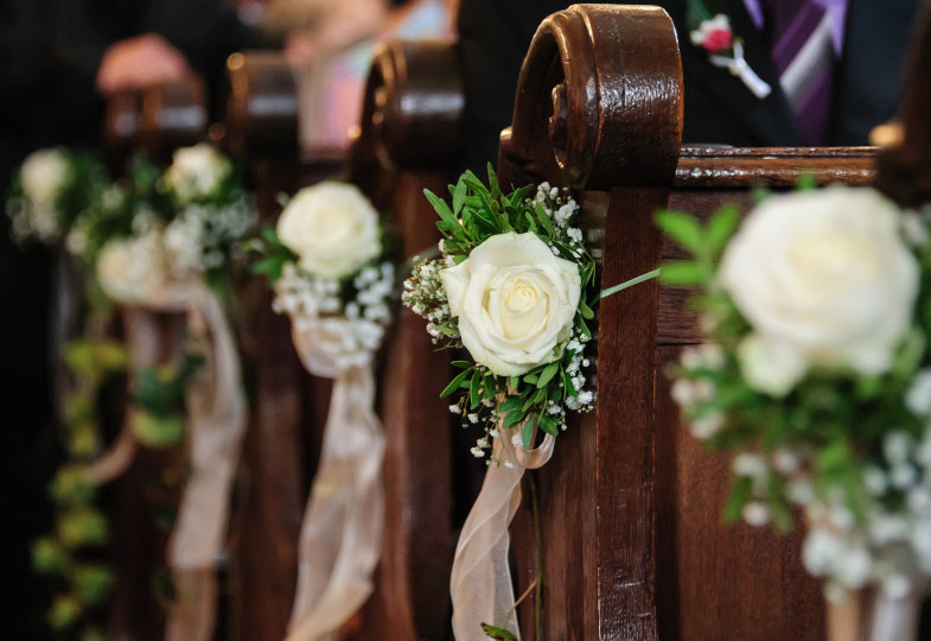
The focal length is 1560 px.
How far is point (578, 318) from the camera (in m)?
0.85
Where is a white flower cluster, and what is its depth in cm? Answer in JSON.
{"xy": [566, 340], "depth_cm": 84.2}
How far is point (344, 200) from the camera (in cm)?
114.3
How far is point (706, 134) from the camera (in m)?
1.03
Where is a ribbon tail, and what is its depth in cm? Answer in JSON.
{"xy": [340, 513], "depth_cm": 123.3}
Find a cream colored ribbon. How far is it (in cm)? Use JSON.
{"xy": [492, 543], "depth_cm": 93.4}
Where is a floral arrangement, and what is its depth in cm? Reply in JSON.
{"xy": [121, 270], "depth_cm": 159.9}
